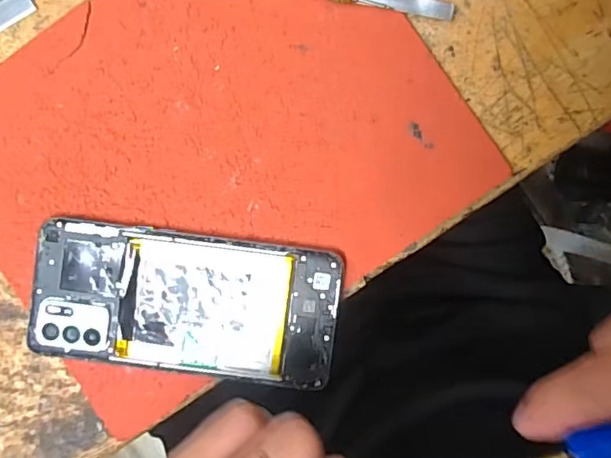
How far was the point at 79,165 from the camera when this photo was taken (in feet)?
0.898

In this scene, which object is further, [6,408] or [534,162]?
[6,408]

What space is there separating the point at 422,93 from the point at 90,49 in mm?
178

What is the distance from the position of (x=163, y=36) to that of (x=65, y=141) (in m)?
0.077

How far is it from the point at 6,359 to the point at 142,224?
0.107 m

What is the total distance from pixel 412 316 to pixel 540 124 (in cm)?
21.8

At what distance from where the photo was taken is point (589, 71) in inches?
9.97

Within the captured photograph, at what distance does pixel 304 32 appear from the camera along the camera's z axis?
255 millimetres

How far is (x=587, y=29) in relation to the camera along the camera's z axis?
0.251 meters

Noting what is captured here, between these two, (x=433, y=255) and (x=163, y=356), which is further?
(x=433, y=255)

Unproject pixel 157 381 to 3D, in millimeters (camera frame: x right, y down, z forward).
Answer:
(-78, 79, 286)

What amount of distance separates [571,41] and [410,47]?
0.288ft

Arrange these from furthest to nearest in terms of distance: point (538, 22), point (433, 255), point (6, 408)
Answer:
1. point (433, 255)
2. point (6, 408)
3. point (538, 22)

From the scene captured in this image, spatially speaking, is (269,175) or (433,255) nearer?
(269,175)

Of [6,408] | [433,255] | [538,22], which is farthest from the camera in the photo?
[433,255]

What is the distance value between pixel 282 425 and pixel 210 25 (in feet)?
0.641

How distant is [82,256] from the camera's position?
27.3cm

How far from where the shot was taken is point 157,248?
0.269 metres

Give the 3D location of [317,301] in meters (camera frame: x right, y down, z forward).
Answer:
(0.007, 0.036, 0.268)

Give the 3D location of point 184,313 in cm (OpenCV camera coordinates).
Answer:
(-6.2, 4.2, 27.4)

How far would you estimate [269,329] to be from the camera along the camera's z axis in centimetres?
27.3

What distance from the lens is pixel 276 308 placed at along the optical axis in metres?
0.271

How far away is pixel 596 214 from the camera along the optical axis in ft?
2.482
